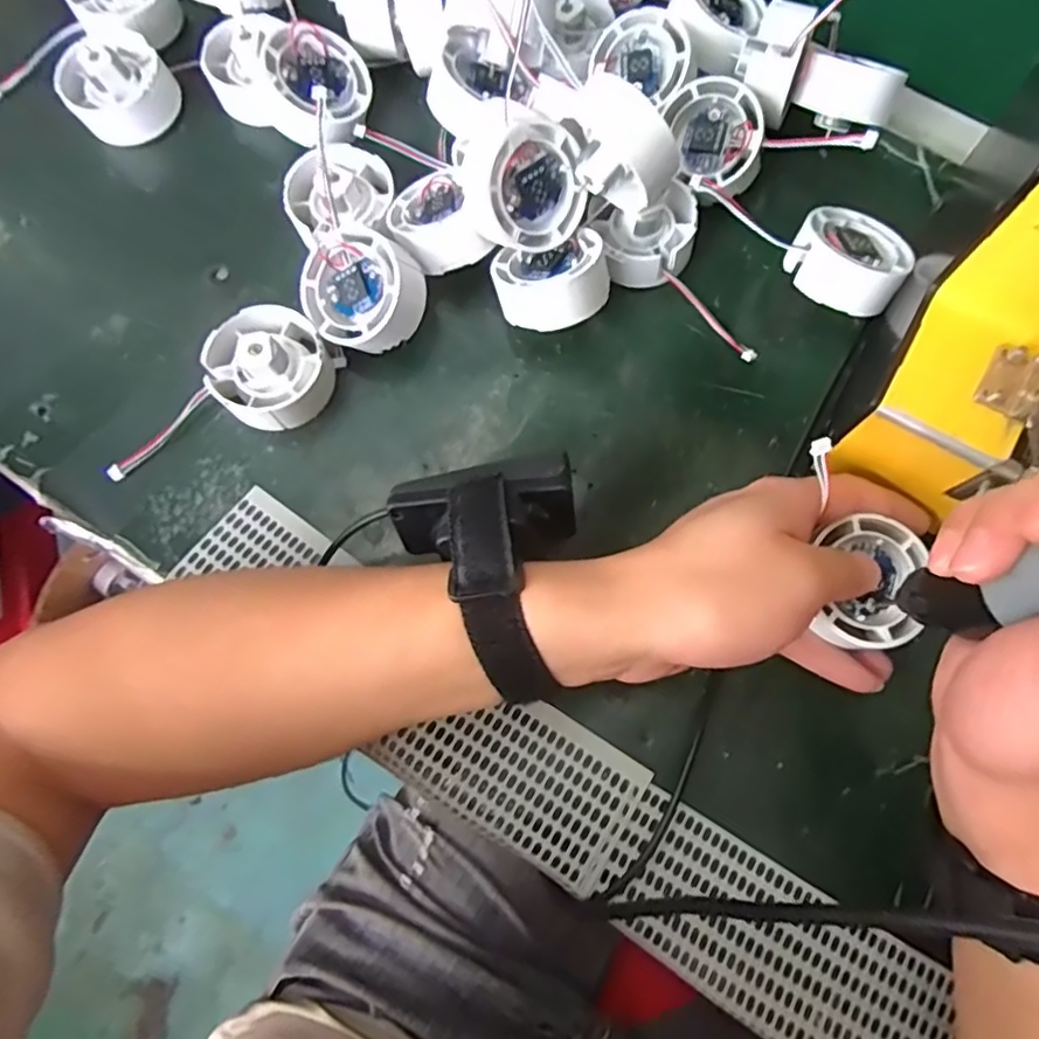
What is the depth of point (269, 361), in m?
0.302
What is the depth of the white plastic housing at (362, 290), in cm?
32.2
